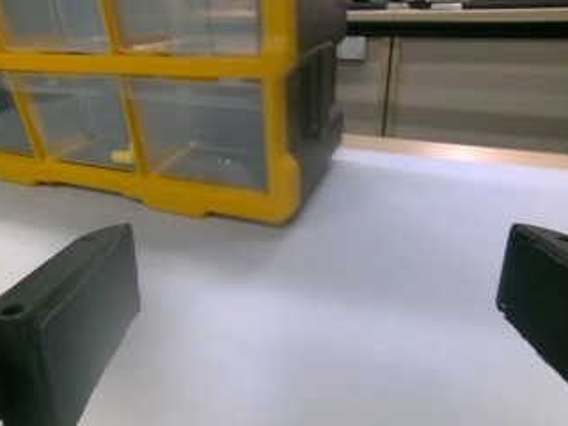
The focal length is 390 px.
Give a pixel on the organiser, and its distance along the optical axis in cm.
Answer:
[126, 107], 28.9 cm

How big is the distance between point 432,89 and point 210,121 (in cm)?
126.0

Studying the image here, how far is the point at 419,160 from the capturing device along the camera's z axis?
38.0 cm

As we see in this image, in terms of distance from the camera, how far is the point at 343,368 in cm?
18.0

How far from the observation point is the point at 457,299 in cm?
21.6

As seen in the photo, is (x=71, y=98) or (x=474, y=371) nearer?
(x=474, y=371)

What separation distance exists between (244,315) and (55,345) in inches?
6.08

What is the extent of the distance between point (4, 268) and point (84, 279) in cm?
23.9

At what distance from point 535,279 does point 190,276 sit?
0.198 metres

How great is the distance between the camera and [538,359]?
0.179m

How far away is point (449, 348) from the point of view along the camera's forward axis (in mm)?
187

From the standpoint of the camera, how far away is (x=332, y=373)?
0.178 m

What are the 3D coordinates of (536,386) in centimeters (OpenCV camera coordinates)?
(11.0, 7.6, 16.8)

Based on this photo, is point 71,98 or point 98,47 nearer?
point 98,47

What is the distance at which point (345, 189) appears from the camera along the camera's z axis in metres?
0.336

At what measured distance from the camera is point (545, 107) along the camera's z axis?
1236 millimetres

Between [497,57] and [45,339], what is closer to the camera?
[45,339]

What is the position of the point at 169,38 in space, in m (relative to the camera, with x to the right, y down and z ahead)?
(-0.076, -0.117, 0.255)
